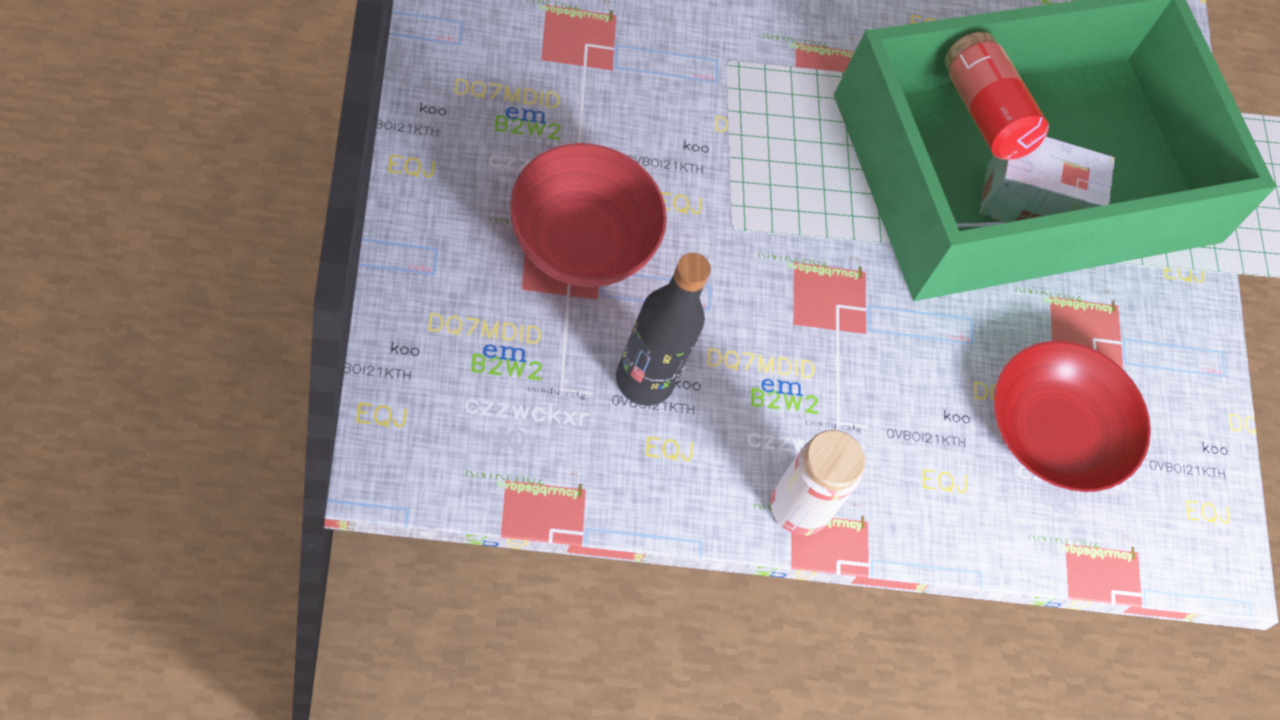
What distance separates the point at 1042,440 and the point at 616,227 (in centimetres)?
48.5

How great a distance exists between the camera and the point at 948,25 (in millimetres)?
1907

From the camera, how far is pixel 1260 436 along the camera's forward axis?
287.3 cm

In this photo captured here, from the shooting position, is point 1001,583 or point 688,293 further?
point 1001,583

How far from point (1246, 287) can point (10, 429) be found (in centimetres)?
194.5

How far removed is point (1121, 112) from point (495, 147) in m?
0.717

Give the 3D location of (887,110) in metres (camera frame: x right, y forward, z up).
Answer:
(0.255, 1.869, 0.257)

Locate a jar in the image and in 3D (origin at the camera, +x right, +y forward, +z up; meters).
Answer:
[818, 482], at (0.162, 1.647, -0.111)

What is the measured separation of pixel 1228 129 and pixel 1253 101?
1333mm

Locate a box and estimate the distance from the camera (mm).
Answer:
(1046,182), 1885 mm

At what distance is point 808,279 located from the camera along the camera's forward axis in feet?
6.176

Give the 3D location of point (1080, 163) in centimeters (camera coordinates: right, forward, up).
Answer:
(46.2, 190.3, 20.6)

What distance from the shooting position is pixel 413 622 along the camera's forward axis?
248.8cm

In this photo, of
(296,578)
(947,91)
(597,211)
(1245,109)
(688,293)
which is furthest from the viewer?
(1245,109)

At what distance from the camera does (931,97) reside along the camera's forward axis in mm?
2010

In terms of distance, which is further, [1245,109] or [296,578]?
[1245,109]

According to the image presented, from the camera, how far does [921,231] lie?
184.5 cm

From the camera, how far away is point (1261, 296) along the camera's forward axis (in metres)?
2.992

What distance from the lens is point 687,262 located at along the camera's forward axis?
1.595m
